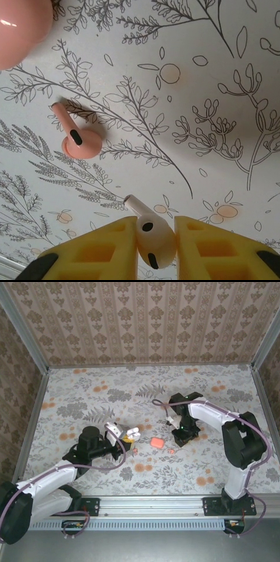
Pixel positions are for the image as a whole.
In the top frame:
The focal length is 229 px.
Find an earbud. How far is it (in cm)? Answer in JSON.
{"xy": [150, 234], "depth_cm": 8.0}
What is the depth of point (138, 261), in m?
0.190
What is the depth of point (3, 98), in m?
0.119
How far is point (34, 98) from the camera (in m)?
0.117
